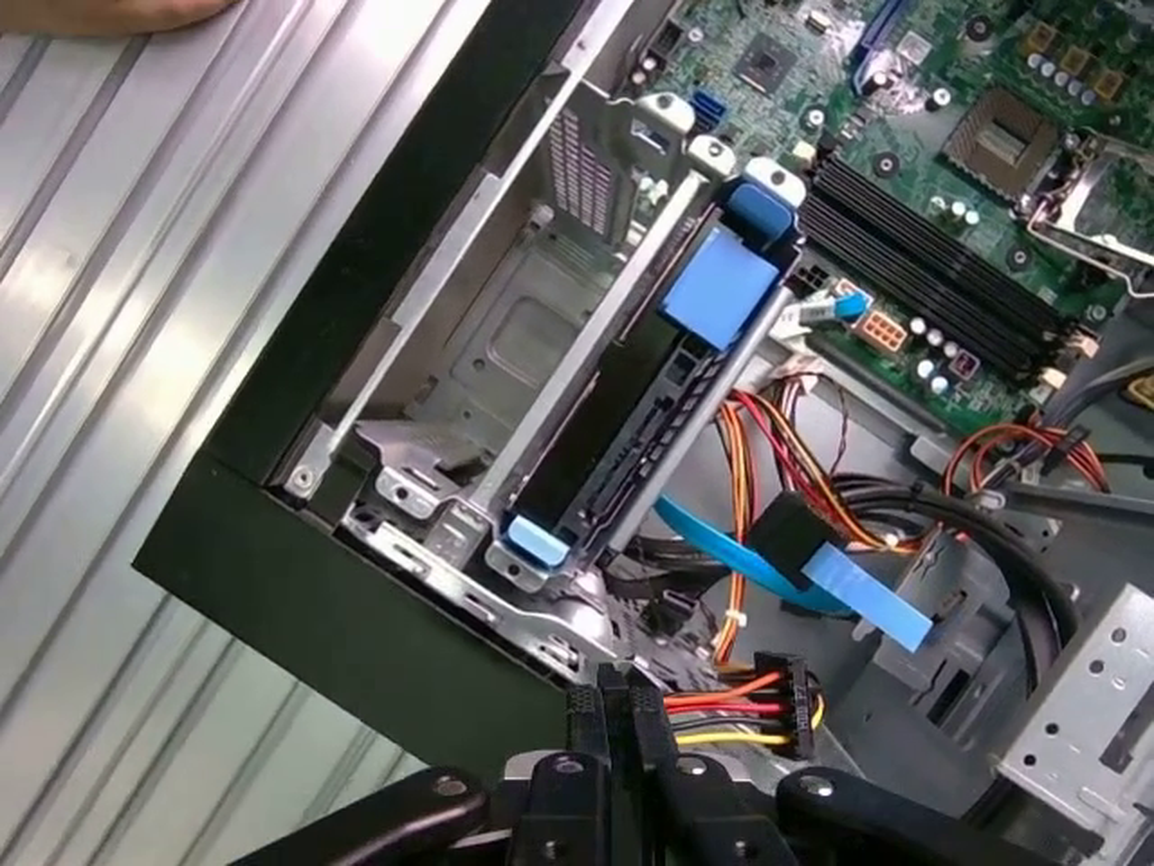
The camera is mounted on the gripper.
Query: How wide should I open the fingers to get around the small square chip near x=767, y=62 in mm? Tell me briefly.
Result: Close to 21 mm.
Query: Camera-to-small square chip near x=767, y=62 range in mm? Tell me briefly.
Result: About 322 mm.
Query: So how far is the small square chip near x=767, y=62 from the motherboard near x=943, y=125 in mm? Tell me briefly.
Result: 87 mm
